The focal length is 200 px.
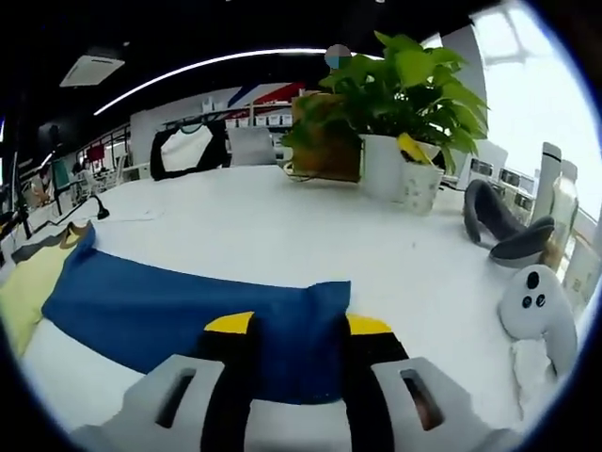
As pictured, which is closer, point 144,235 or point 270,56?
point 144,235

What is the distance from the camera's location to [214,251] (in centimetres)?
19.8

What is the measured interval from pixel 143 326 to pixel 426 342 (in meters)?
0.197

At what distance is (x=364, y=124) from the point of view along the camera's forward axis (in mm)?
343

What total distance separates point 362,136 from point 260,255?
0.320 metres

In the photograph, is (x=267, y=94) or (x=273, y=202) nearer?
(x=273, y=202)

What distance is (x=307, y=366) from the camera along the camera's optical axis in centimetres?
8.4

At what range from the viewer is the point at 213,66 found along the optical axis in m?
3.100

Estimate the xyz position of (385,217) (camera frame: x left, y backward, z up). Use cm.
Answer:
(-13.2, -28.5, 1.1)

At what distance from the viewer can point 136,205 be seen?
36.9 cm

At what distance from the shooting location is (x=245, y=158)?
1732mm

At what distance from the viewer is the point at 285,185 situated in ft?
1.538

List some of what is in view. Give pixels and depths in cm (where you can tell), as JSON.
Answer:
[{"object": "potted plant", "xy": [395, 104], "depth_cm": 26.7}, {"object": "blue sleeve", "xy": [188, 306], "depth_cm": 12.4}, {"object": "grey headset", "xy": [503, 231]}, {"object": "white hand controller", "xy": [536, 315]}, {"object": "table", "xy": [282, 235], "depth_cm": 23.5}]

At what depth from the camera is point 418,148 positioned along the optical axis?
0.277 metres

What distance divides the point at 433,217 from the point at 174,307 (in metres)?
0.375

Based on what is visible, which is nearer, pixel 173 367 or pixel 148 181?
pixel 173 367

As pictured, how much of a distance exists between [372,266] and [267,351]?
4.89 inches

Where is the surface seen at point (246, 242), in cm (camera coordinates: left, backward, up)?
(5.9, -21.8, -2.0)
